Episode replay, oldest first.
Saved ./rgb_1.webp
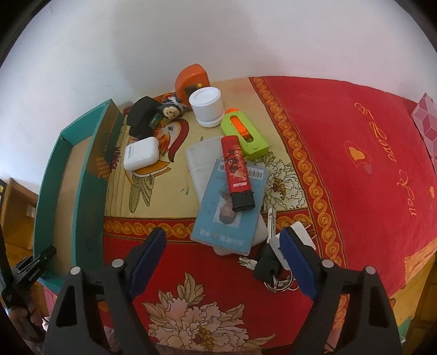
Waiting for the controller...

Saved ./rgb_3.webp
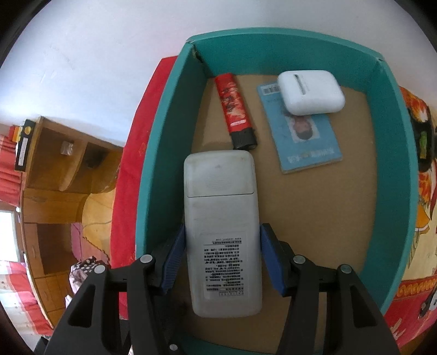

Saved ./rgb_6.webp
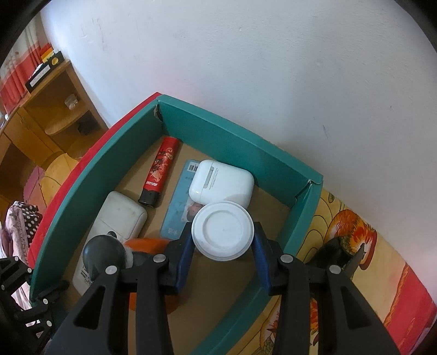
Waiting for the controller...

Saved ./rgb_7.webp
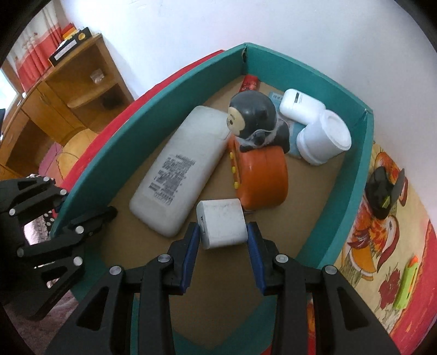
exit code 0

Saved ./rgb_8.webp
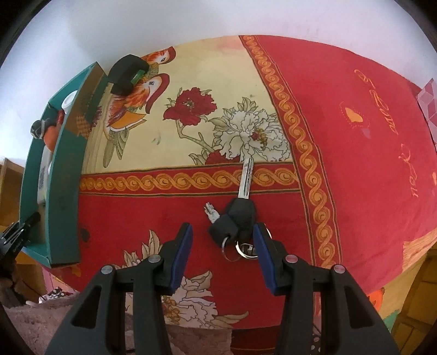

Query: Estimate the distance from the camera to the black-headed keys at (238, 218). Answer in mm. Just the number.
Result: 128
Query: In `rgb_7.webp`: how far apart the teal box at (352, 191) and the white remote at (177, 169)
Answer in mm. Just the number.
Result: 144
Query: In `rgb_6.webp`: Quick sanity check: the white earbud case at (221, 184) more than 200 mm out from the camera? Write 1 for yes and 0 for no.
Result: 0
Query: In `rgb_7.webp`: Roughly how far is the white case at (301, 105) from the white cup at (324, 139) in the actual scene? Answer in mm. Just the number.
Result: 60
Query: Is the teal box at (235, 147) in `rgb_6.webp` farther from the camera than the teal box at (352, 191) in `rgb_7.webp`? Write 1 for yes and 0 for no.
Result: 1
